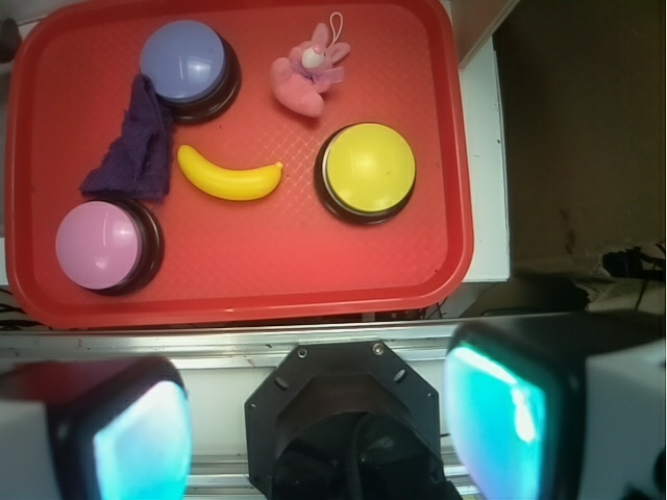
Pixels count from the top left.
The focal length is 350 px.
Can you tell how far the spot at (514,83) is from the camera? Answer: 0.307 m
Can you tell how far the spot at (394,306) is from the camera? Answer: 0.284 m
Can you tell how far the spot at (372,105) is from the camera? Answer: 0.305 m
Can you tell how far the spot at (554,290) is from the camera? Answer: 0.306 m
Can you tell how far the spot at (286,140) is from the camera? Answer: 0.300 m
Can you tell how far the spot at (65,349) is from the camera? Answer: 0.282 m
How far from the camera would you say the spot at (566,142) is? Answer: 0.297 m
